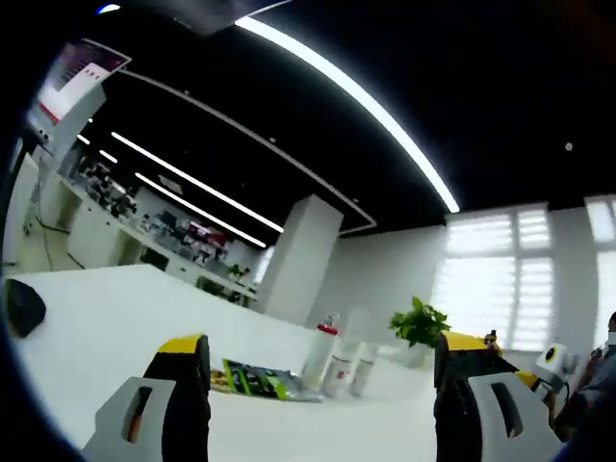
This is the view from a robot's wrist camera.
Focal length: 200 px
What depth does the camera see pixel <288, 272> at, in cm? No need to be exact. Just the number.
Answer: 294
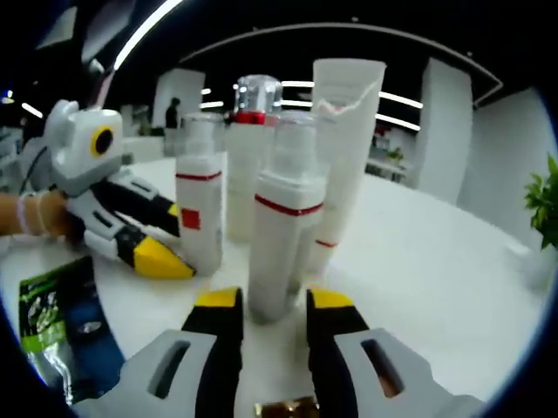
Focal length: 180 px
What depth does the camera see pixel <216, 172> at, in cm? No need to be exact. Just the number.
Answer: 12
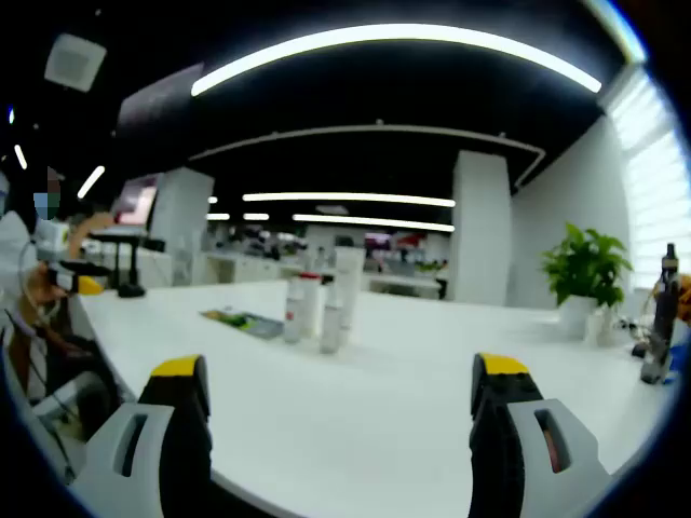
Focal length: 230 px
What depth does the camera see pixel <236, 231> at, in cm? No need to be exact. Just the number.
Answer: 508
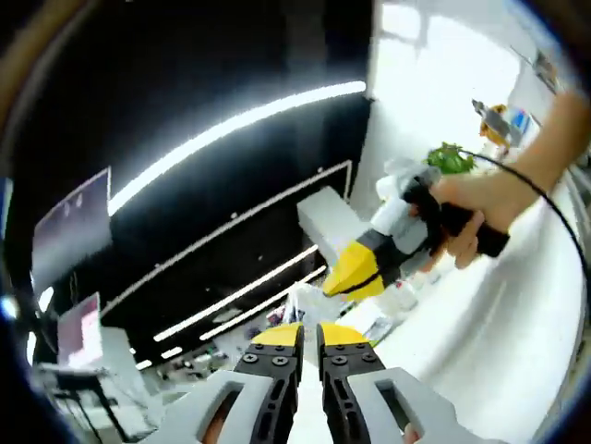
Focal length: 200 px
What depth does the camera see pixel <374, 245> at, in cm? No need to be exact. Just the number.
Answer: 14
